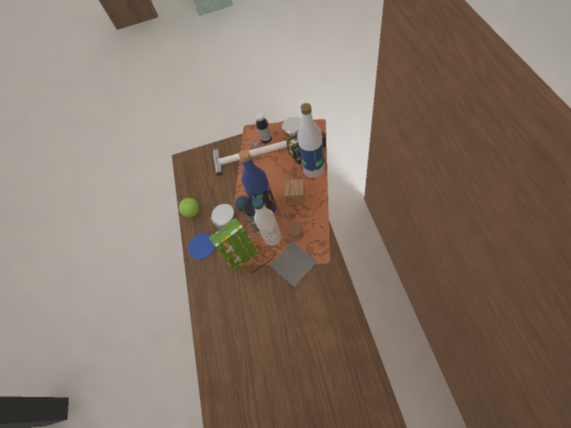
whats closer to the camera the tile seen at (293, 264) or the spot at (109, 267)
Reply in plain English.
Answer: Measured from the camera, the closer of the tile seen at (293, 264) and the spot at (109, 267) is the tile seen at (293, 264).
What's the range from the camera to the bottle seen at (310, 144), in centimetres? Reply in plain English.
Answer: The camera sees the bottle seen at (310, 144) at a depth of 106.2 centimetres.
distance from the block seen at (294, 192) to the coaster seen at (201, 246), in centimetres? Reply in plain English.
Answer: The straight-line distance between the block seen at (294, 192) and the coaster seen at (201, 246) is 36.3 centimetres.
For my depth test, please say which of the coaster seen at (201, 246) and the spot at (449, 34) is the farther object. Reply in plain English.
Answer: Between the spot at (449, 34) and the coaster seen at (201, 246), the one that lies farther from the camera is the coaster seen at (201, 246).
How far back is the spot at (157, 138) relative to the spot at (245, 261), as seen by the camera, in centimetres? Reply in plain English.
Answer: Relative to the camera, the spot at (157, 138) is deeper than the spot at (245, 261) by 153.6 centimetres.
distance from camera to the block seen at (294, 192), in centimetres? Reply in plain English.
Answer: From the lens, the block seen at (294, 192) is about 112.9 centimetres away.
